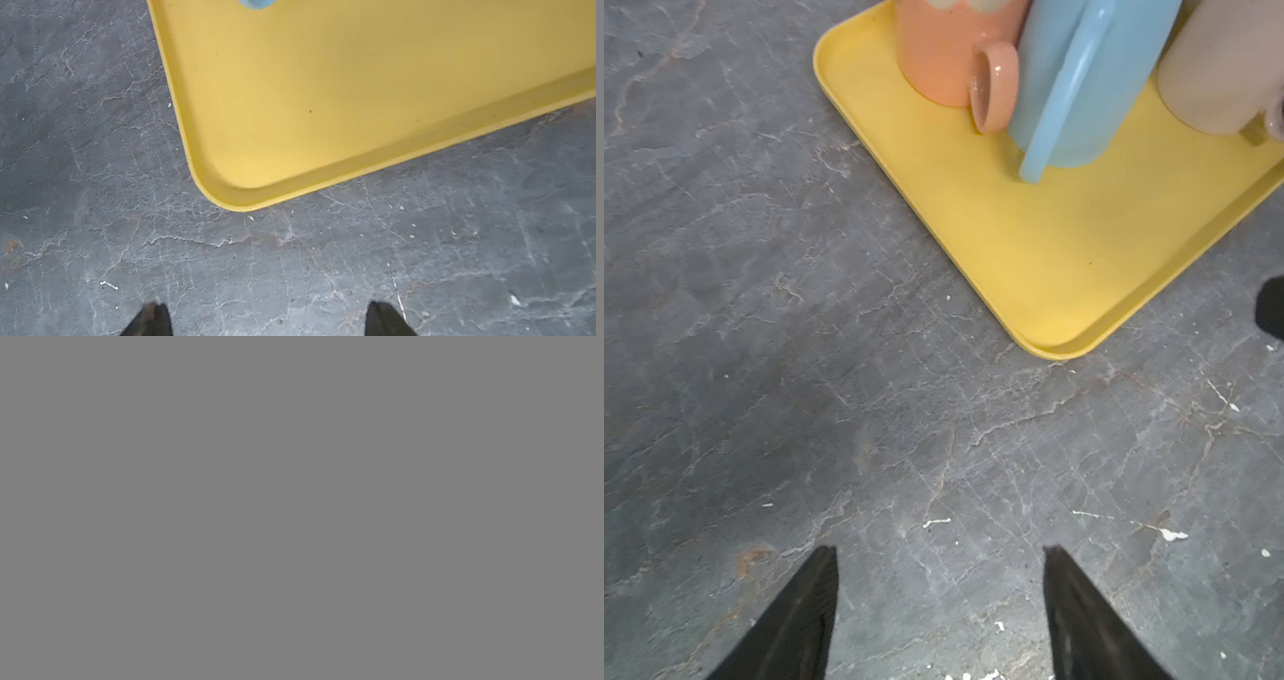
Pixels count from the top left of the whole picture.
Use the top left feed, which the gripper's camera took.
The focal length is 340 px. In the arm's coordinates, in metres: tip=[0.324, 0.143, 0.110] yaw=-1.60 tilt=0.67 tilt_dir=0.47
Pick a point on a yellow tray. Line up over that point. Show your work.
Yellow tray: at (318, 95)
Going straight down, the gripper lands at: (328, 241)
Error right in the picture ≈ -0.003 m
Error up in the picture ≈ 0.075 m
Picture right, in the arm's axes = (cos(yaw), sin(yaw)) = (cos(-1.60), sin(-1.60)) = (-0.029, -1.000)
Picture up, in the arm's axes = (-sin(yaw), cos(yaw)) = (1.000, -0.029)
Move = error right · picture right + error up · picture up = -0.003 · (-0.029, -1.000) + 0.075 · (1.000, -0.029) = (0.075, 0.001) m
New position = tip + move = (0.324, 0.143) + (0.075, 0.001) = (0.399, 0.144) m
Length of the move = √(0.075² + 0.001²) = 0.075 m
Lined up to begin with (within 0.02 m)? 0.075 ≥ 0.02, so no
